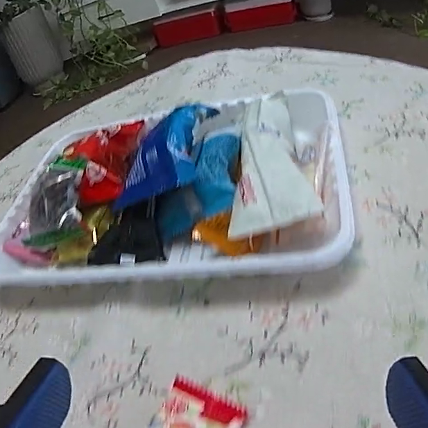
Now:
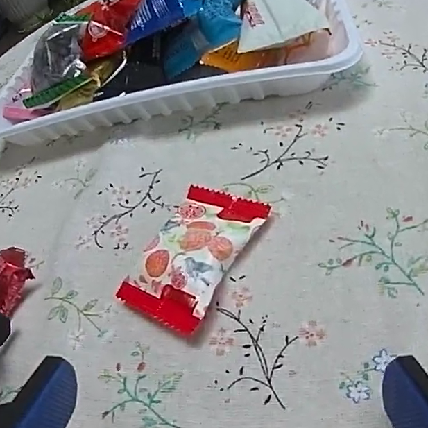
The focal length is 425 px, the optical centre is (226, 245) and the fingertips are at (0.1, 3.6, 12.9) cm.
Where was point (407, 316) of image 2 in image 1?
out of view
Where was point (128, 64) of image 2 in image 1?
[123, 224]
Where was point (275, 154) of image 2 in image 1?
[259, 346]
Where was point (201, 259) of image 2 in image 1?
out of view
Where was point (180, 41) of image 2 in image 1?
[175, 199]
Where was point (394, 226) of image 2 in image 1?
out of view
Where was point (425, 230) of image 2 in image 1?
out of view
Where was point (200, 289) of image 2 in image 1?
out of view
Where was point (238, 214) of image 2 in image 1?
[218, 414]
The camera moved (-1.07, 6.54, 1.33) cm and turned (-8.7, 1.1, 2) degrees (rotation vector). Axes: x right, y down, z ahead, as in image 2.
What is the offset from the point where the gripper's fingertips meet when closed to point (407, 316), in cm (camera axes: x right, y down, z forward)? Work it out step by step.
Same point in image 1: out of view, so can't triangulate
Depth ≈ 14.6 cm
Right of the camera ≈ 6.7 cm
Down from the camera ≈ 2.6 cm
From the fingertips = (right, down, depth) - fingertips = (6.7, 2.6, 14.6) - (0.1, 3.6, 12.9) = (6.6, -1.0, 1.7) cm
Between the fingers? no
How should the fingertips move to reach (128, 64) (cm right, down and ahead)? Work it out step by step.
Same point in image 1: (123, 224)
Lens distortion: too large to triangulate
Depth ≈ 26.3 cm
Right of the camera ≈ -6.6 cm
Down from the camera ≈ -12.2 cm
From the fingertips = (right, down, depth) - fingertips = (-6.6, -12.2, 26.3) - (0.1, 3.6, 12.9) = (-6.7, -15.8, 13.4) cm
Between the fingers? no
